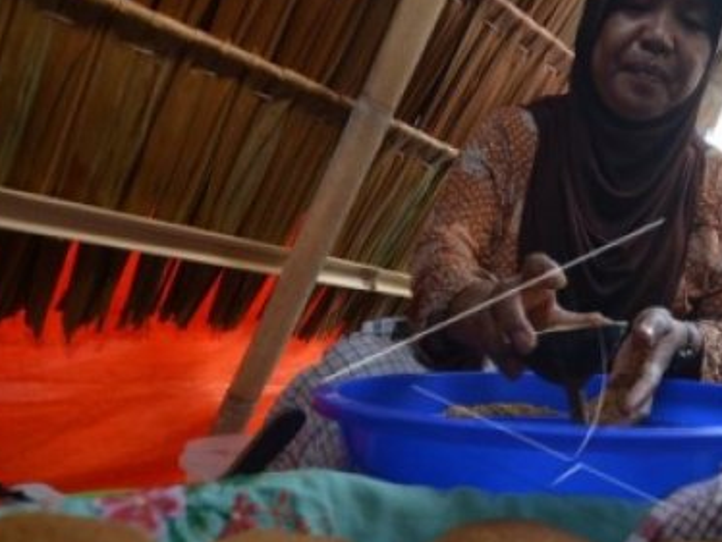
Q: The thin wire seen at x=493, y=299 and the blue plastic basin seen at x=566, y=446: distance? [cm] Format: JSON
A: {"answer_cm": 20.3}
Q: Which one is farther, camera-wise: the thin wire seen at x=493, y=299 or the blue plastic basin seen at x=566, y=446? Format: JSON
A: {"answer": "thin wire"}
